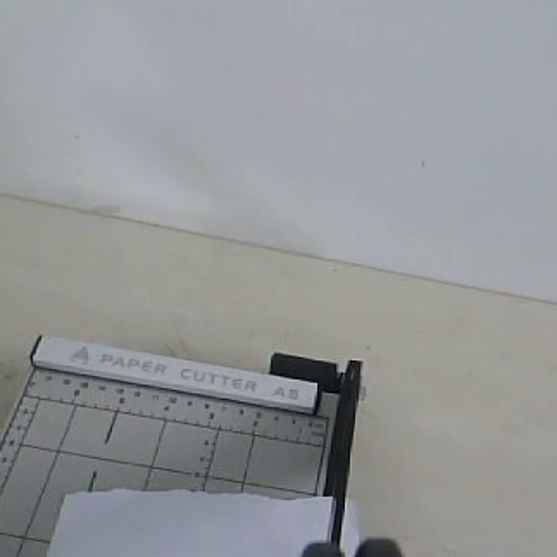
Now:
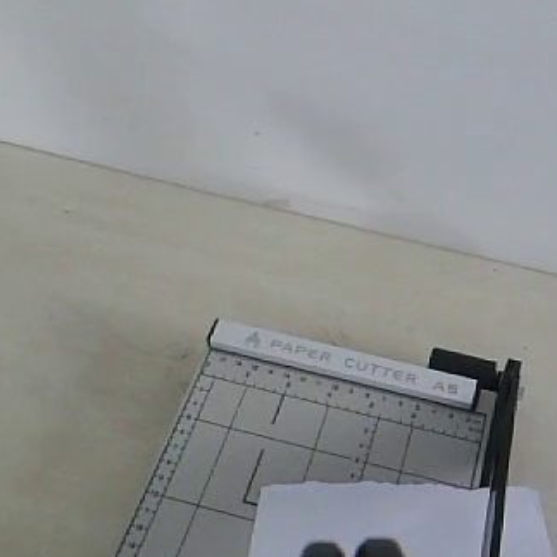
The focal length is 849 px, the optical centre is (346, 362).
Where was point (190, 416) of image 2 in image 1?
[13, 441]
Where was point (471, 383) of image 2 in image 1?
[312, 387]
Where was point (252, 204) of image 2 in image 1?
[79, 211]
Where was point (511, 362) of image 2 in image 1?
[352, 363]
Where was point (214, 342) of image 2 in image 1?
[38, 360]
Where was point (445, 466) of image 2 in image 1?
[288, 473]
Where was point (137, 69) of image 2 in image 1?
out of view
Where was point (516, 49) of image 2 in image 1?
[333, 49]
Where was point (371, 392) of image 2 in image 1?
[211, 402]
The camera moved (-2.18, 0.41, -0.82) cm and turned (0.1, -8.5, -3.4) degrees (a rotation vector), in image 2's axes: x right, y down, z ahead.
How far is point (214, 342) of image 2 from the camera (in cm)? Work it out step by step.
Match in image 1: (38, 360)
Lens distortion: small
Without the rotation = (38, 360) rotated by (-0.1, 8.5, 3.4) degrees = (175, 348)
Shift in x = 175 - 214 = -39 px
Pixels from centre = 175 - 346 = -171 px
Depth = (focal length * move right - pixels from centre * move ahead) / shift = (849 * (-2.18) - (-171) * (-0.82)) / (-39) = (-1850.82 - 140.22) / (-39) = -1991.04 / (-39) = 51.1 cm
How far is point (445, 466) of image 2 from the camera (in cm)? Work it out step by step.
Match in image 1: (288, 473)
Lens distortion: small
Without the rotation = (288, 473) rotated by (-0.1, 8.5, 3.4) degrees = (408, 475)
Shift in x = 408 - 445 = -37 px
Pixels from centre = 408 - 346 = 62 px
Depth = (focal length * move right - pixels from centre * move ahead) / shift = (849 * (-2.18) - 62 * (-0.82)) / (-37) = (-1850.82 - (-50.84)) / (-37) = -1799.98 / (-37) = 48.6 cm
